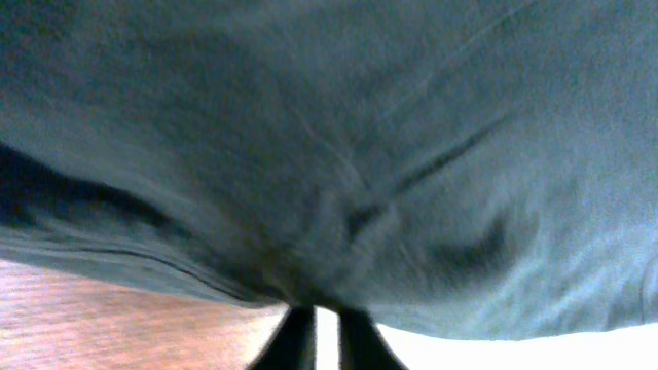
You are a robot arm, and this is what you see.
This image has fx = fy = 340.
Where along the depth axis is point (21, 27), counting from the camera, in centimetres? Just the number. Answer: 6.0
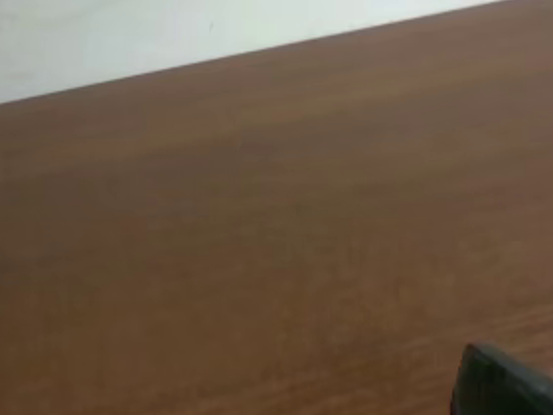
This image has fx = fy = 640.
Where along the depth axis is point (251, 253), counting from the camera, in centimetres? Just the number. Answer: 38.5
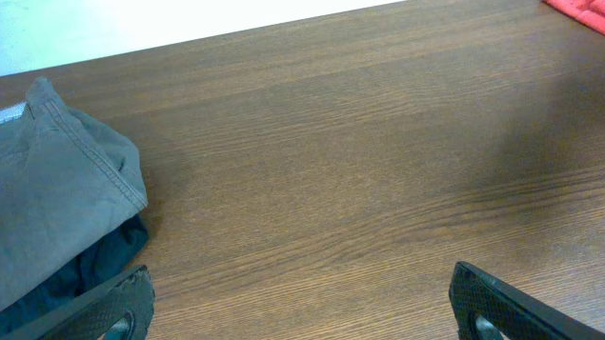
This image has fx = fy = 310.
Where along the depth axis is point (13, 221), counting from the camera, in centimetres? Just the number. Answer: 27.5
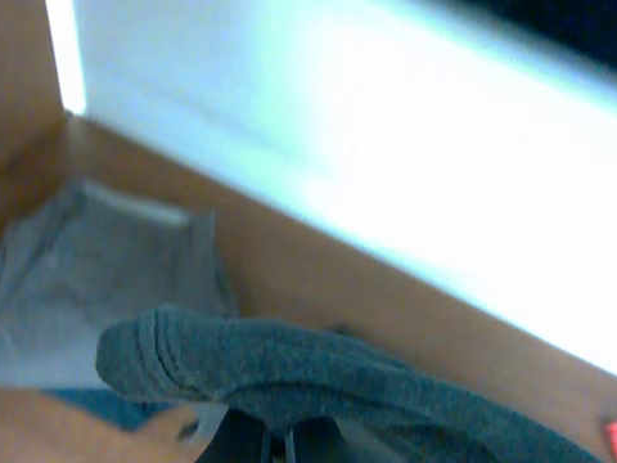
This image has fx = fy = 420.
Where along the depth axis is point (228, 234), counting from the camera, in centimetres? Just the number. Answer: 68.7
